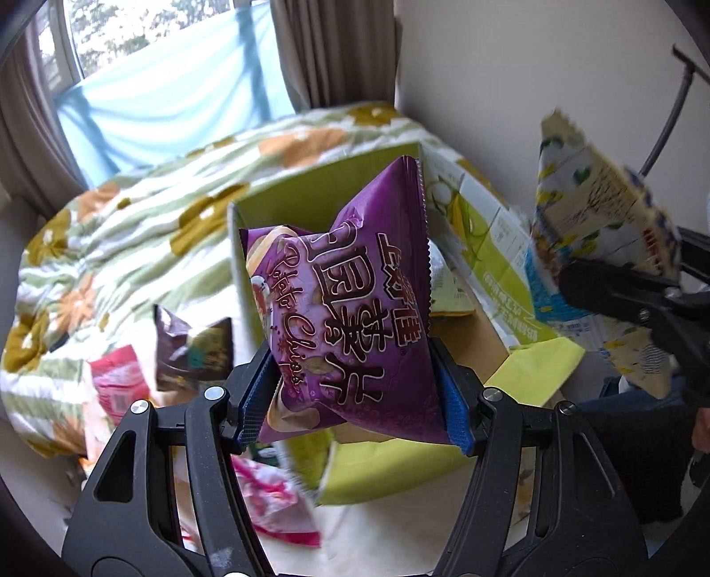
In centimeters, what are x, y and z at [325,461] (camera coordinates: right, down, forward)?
(-2.6, 16.3, 19.2)

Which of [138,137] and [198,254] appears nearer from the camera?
[198,254]

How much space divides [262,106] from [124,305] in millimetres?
1173

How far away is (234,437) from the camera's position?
0.061 metres

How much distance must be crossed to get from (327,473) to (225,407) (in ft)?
0.494

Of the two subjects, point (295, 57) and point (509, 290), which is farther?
point (295, 57)

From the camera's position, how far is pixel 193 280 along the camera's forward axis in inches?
23.12

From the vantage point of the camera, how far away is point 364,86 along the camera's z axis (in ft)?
3.919

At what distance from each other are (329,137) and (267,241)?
88.2 centimetres

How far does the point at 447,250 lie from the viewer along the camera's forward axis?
35.3 cm

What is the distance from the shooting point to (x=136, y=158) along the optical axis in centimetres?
102.7

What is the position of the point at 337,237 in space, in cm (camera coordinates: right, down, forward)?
(-0.6, -1.1, 9.3)

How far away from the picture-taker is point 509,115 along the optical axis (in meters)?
0.667

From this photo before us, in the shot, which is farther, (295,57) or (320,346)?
(295,57)

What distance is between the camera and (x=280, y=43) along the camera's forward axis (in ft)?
2.778

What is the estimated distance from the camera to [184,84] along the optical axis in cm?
90.6

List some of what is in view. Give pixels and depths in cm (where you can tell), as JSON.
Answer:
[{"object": "open yellow-green cardboard box", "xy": [510, 248], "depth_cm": 24.0}, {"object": "dark brown packet", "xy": [193, 350], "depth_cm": 23.8}, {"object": "purple potato chips bag", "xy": [346, 319], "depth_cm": 8.6}, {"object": "red packet", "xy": [118, 386]}, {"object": "flowered quilt", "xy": [133, 231], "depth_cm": 69.6}]

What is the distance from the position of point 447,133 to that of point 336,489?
1197mm
